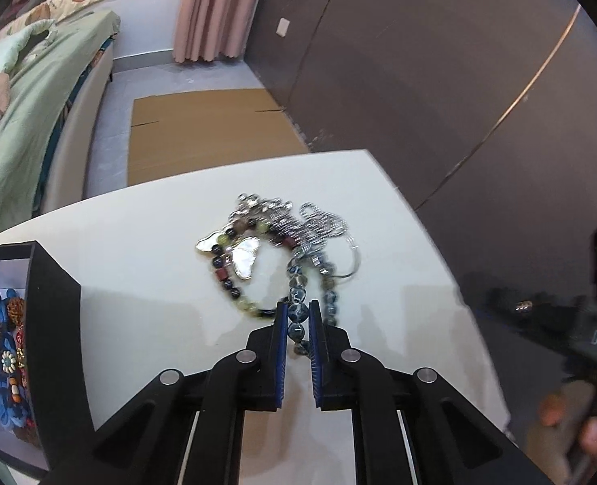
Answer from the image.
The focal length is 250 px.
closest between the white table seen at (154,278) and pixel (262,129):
the white table seen at (154,278)
